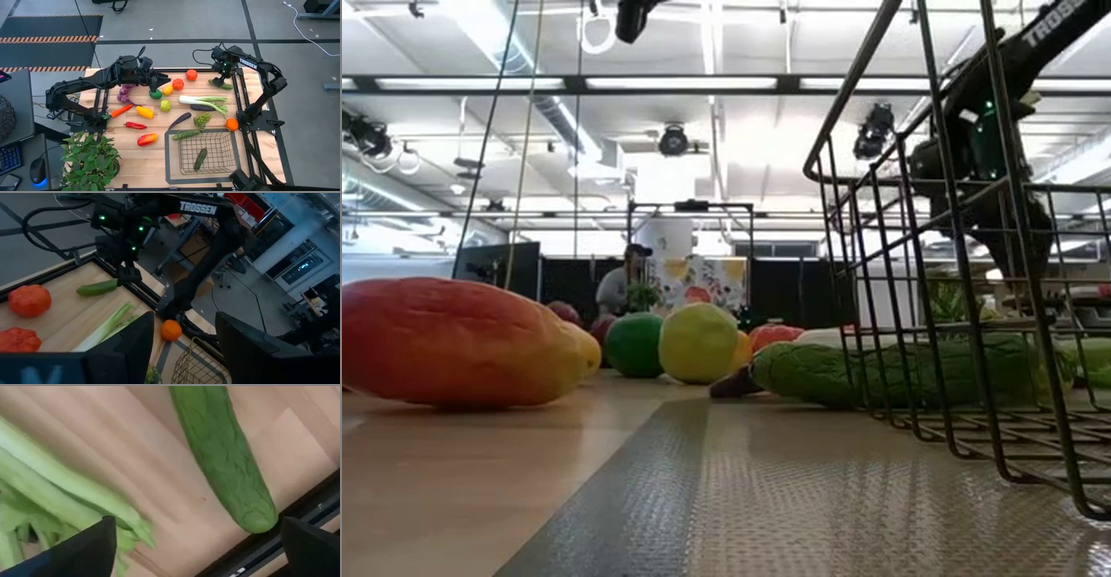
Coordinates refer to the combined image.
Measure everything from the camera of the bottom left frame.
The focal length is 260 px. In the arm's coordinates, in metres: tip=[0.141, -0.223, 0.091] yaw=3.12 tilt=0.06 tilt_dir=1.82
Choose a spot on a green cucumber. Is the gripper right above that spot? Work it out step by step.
Green cucumber: at (216, 431)
Going straight down, the gripper lands at: (191, 453)
Gap right in the image ≈ 0.013 m
Gap up in the image ≈ 0.024 m
Image right, in the arm's axes = (cos(yaw), sin(yaw)) = (cos(3.12), sin(3.12)) = (-1.000, 0.022)
Image up, in the arm's axes = (-sin(yaw), cos(yaw)) = (-0.022, -1.000)
Move = gap right × image right + gap up × image up = 0.013 × (-1.000, 0.022) + 0.024 × (-0.022, -1.000) = (-0.014, -0.024) m
Target = tip + move = (0.141, -0.223) + (-0.014, -0.024) = (0.127, -0.247) m
Distance to move = √((-0.014)² + (-0.024)²) = 0.028 m
Lined up (within 0.02 m)? 0.028 ≥ 0.02, so no
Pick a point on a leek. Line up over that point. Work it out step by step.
Leek: at (18, 473)
Going straight down, the gripper lands at: (191, 453)
Gap right in the image ≈ -0.114 m
Gap up in the image ≈ -0.001 m
Image right, in the arm's axes = (cos(yaw), sin(yaw)) = (cos(3.12), sin(3.12)) = (-1.000, 0.022)
Image up, in the arm's axes = (-sin(yaw), cos(yaw)) = (-0.022, -1.000)
Move = gap right × image right + gap up × image up = -0.114 × (-1.000, 0.022) + (-0.001) × (-0.022, -1.000) = (0.114, -0.002) m
Target = tip + move = (0.141, -0.223) + (0.114, -0.002) = (0.255, -0.225) m
Distance to move = √(0.114² + (-0.002)²) = 0.114 m
Already lined up (within 0.02 m)? 0.114 ≥ 0.02, so no
